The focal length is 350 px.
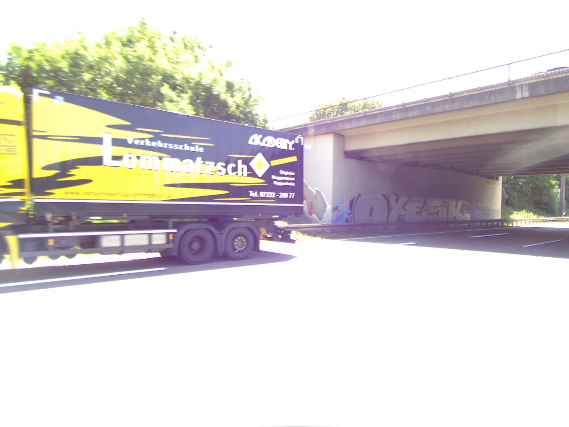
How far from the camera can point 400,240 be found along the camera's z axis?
1705 cm

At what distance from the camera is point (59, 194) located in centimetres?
821

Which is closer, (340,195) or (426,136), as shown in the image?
(426,136)

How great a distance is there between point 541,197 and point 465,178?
99.1 ft

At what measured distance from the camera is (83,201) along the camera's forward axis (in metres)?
8.11

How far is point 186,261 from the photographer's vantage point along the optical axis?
10.3 metres

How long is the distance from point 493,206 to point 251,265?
3644 cm

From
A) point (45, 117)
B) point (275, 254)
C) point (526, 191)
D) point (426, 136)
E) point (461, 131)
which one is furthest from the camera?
point (526, 191)

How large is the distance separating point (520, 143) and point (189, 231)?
19.9 meters

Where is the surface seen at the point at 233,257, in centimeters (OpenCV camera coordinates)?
(-161, 133, 1116)

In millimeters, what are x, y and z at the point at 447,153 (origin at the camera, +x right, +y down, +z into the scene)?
(12217, -4332, 25947)

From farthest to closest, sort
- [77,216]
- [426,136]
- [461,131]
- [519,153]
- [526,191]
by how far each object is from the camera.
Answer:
[526,191] → [519,153] → [426,136] → [461,131] → [77,216]

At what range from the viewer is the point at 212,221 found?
35.2 feet

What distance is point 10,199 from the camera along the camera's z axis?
7400 millimetres

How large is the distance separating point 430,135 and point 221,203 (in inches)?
521

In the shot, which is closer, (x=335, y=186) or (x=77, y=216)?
(x=77, y=216)

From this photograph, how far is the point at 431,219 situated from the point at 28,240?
1110 inches

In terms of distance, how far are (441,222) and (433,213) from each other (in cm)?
334

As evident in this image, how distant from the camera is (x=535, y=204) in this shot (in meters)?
52.6

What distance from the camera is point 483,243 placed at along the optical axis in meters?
15.4

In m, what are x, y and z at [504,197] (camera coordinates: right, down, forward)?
(29.30, -2.01, 45.92)

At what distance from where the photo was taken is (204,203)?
982 cm
